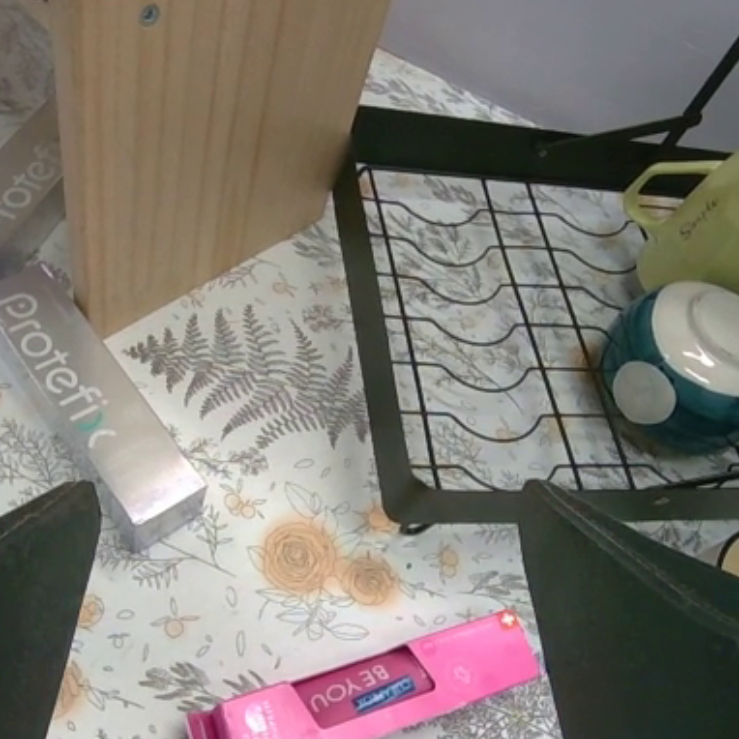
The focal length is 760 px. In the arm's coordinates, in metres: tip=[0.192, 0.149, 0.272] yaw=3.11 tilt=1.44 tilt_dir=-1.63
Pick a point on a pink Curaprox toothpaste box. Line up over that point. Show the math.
Pink Curaprox toothpaste box: at (262, 732)
Going straight down, the gripper lands at: (207, 717)
Offset right in the picture: about 0.023 m
Offset up in the picture: about -0.007 m
Picture right, in the arm's axes = (cos(yaw), sin(yaw)) = (cos(3.11), sin(3.11)) = (-1.000, 0.032)
Picture up, in the arm's axes = (-sin(yaw), cos(yaw)) = (-0.032, -1.000)
Move = offset right * picture right + offset up * picture up = 0.023 * (-1.000, 0.032) + (-0.007) * (-0.032, -1.000) = (-0.023, 0.008) m
New position = tip + move = (0.192, 0.149) + (-0.023, 0.008) = (0.169, 0.157) m
Length of the move = sqrt((-0.023)^2 + 0.008^2) = 0.024 m
Already lined up (within 0.02 m)? 0.024 >= 0.02, so no
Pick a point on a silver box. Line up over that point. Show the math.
Silver box: at (72, 378)
Going straight down, the gripper lands at: (207, 717)
Offset right in the picture: about -0.087 m
Offset up in the picture: about 0.162 m
Picture right, in the arm's axes = (cos(yaw), sin(yaw)) = (cos(3.11), sin(3.11)) = (-1.000, 0.032)
Picture up, in the arm's axes = (-sin(yaw), cos(yaw)) = (-0.032, -1.000)
Move = offset right * picture right + offset up * picture up = -0.087 * (-1.000, 0.032) + 0.162 * (-0.032, -1.000) = (0.082, -0.165) m
New position = tip + move = (0.192, 0.149) + (0.082, -0.165) = (0.274, -0.016) m
Length of the move = sqrt(0.082^2 + (-0.165)^2) = 0.184 m
Already lined up (within 0.02 m)? 0.184 >= 0.02, so no
